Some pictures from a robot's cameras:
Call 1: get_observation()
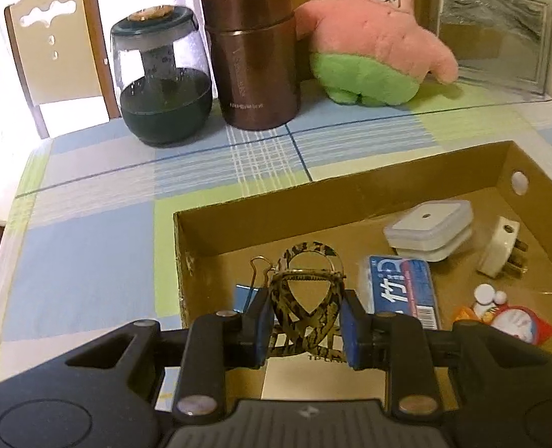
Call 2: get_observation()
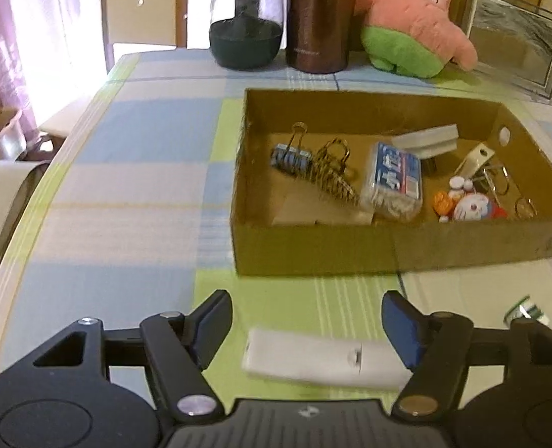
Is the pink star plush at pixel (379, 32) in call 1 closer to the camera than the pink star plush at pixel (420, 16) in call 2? yes
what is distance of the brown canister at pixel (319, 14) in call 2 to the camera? 0.52 metres
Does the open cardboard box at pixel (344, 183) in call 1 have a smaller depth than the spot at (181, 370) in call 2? no
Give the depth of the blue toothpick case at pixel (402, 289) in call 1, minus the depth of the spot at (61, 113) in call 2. -0.89 metres
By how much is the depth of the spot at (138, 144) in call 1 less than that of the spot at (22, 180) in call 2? 0.33 metres
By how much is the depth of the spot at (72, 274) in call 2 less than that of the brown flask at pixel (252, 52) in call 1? 0.10 metres
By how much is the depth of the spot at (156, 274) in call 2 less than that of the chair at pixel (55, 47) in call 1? 0.60 metres
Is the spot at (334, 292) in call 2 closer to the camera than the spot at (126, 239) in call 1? yes
